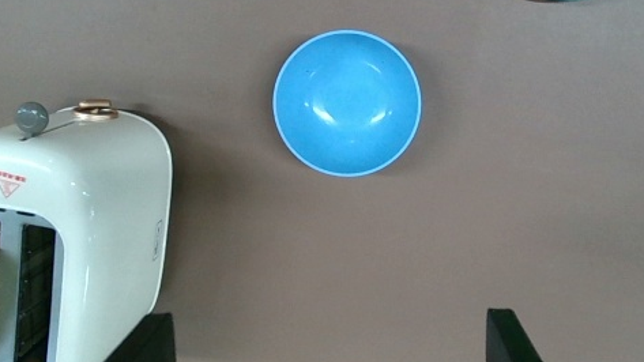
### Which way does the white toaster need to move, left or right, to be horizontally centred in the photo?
right

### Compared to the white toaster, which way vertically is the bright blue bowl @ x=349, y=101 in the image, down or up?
up

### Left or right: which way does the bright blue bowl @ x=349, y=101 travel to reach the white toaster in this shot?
left

